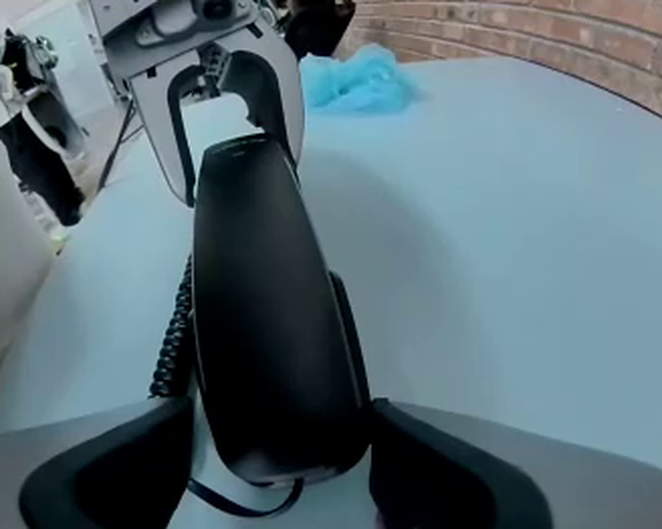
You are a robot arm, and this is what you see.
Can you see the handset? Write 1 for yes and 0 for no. 1
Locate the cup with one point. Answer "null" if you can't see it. null
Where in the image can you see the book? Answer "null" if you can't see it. null
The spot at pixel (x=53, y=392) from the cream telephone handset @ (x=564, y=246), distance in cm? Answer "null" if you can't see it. null
